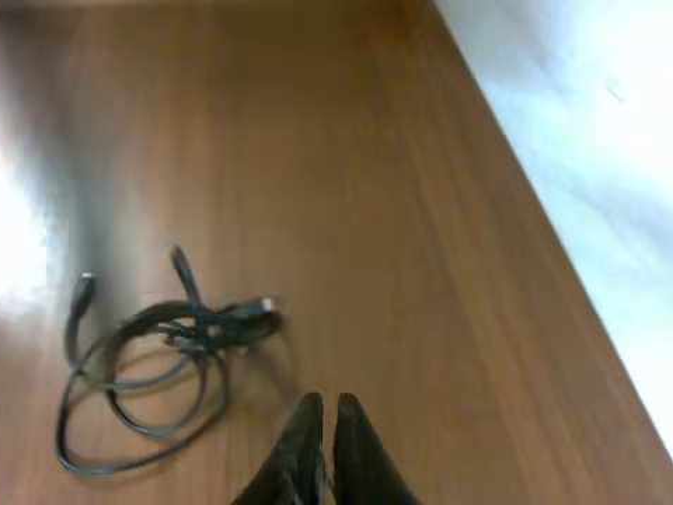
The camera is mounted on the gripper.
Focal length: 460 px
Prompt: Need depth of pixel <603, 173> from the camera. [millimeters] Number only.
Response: 485

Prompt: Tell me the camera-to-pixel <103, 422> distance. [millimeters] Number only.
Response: 417

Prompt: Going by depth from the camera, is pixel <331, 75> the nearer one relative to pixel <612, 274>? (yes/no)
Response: No

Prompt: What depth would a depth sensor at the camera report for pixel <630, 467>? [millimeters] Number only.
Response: 426

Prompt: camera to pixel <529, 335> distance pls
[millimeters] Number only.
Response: 494

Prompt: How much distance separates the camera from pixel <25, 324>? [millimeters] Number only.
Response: 464

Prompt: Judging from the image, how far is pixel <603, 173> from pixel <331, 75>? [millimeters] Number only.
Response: 425

